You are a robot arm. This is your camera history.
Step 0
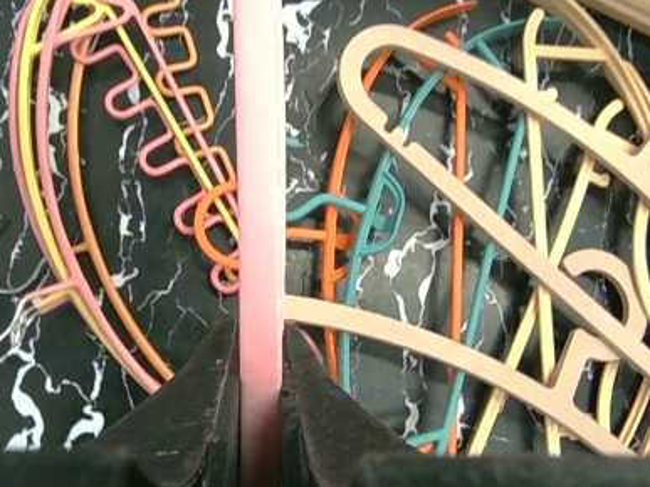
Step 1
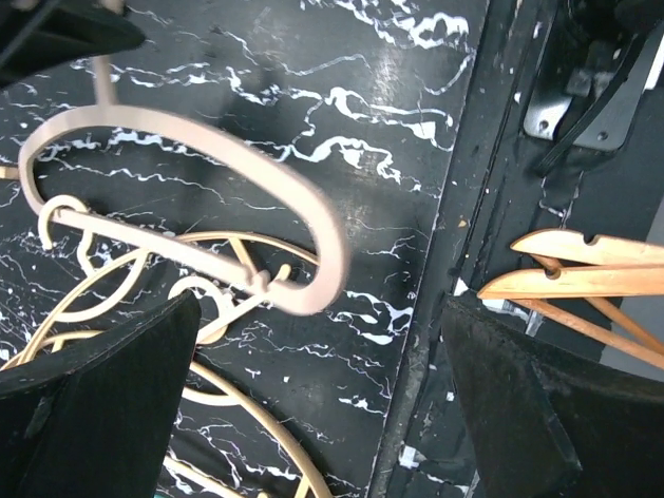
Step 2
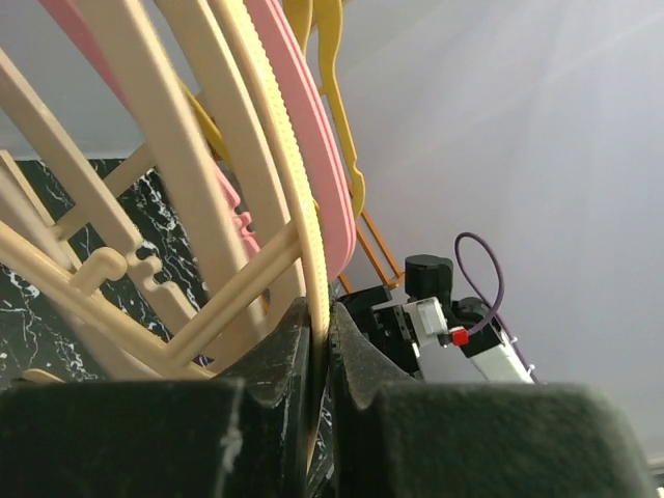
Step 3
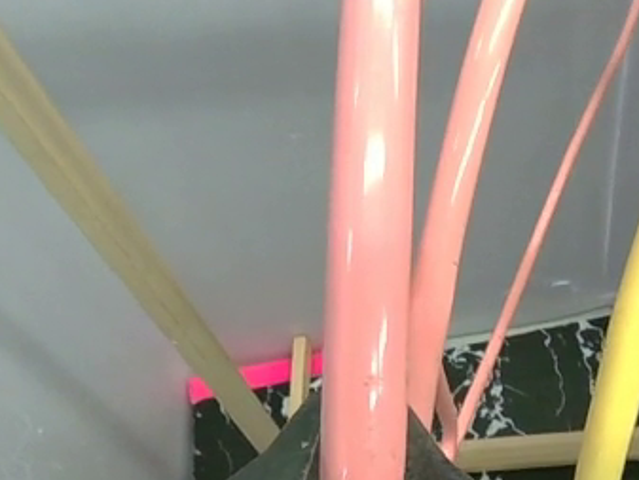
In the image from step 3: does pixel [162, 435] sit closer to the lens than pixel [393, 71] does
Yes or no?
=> No
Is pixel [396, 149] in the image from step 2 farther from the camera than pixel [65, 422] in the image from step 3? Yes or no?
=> Yes
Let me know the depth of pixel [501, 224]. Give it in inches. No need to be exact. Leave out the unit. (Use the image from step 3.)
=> 24
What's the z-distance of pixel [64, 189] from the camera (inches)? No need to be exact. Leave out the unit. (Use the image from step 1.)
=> 17
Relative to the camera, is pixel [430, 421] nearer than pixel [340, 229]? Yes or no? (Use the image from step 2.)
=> Yes
